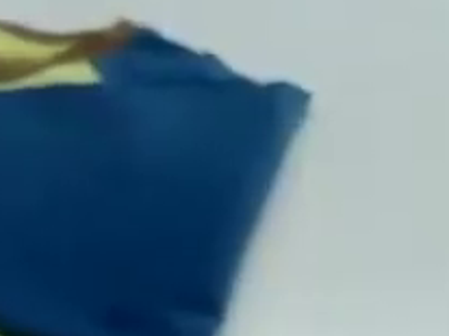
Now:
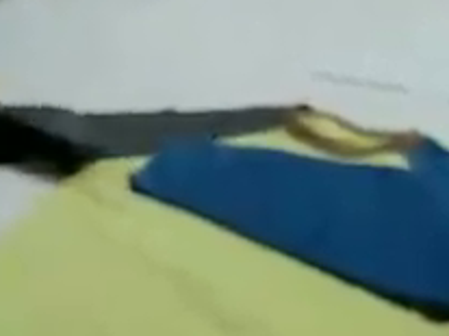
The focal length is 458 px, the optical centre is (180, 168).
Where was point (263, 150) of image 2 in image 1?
out of view
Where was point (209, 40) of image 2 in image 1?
out of view
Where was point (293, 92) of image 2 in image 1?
out of view
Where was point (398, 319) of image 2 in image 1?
out of view
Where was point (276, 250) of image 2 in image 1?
out of view
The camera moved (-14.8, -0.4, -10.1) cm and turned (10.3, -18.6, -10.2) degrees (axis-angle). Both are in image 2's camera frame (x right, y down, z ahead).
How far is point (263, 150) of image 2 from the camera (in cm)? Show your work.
Match in image 1: out of view, so can't triangulate
Estimated depth ≈ 39.1 cm
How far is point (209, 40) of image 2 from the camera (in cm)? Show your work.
Match in image 1: out of view, so can't triangulate
Estimated depth ≈ 71.4 cm
